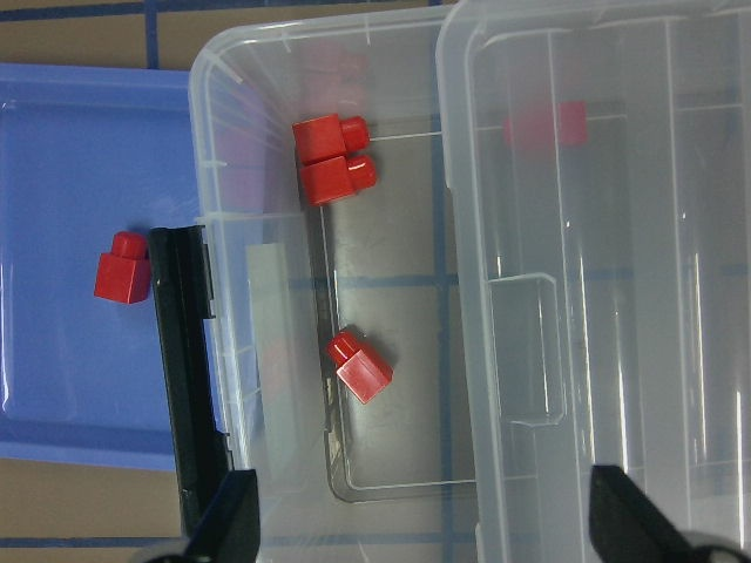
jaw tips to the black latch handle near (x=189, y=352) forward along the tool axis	5.8 in
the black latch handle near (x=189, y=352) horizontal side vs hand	left
